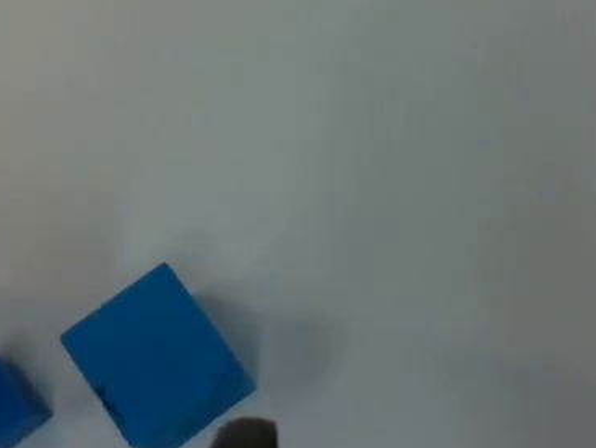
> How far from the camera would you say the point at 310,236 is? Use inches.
About 17 inches from the camera.
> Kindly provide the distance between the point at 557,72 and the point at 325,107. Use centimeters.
Best guess: 11 centimeters.
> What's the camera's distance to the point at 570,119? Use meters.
0.43 meters.
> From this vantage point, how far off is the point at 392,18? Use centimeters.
About 46 centimeters from the camera.
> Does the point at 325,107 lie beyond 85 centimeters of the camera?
no
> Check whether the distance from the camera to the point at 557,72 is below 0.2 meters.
no
